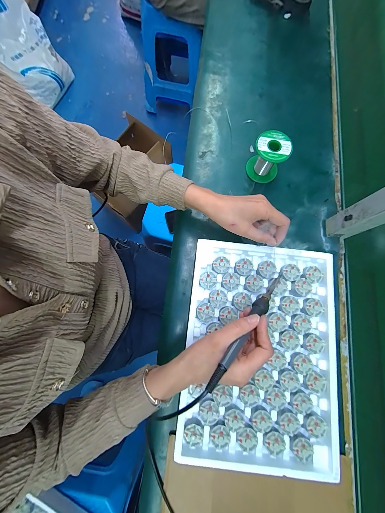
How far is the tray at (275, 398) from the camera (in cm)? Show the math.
Opposite edges: (259, 246), (259, 474)
Real size: about 40.3 cm
Size in pixels = 474 - 246 = 228 px
Focal length: about 200 px
Depth = focal length * real size / size in pixels = 200 * 40.3 / 228 = 35.4 cm
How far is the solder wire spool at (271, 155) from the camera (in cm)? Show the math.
Opposite edges: (283, 132), (251, 180)
Real size: about 11.8 cm
Size in pixels = sqrt((283 - 251)^2 + (180 - 132)^2) = 58 px
Depth = focal length * real size / size in pixels = 200 * 11.8 / 58 = 40.7 cm
